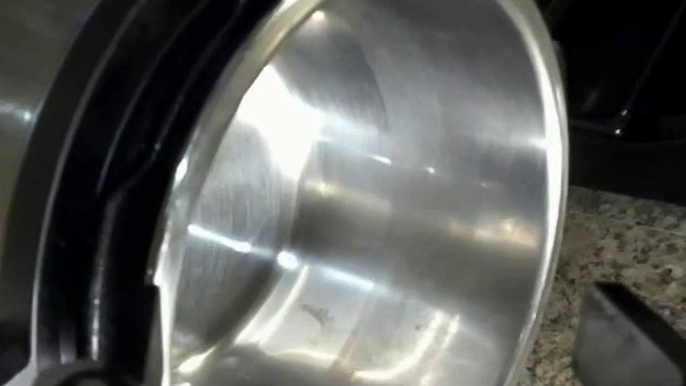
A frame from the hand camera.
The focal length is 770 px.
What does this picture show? A close-up view into a shiny, tilted metal pot or bowl, with black parts at the left and a speckled surface at the right.
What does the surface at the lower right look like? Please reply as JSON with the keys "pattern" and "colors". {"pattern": "speckled, like granite", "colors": ["beige", "brown", "gray"]}
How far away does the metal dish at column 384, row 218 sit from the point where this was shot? ~340 mm
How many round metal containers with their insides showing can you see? Just one.
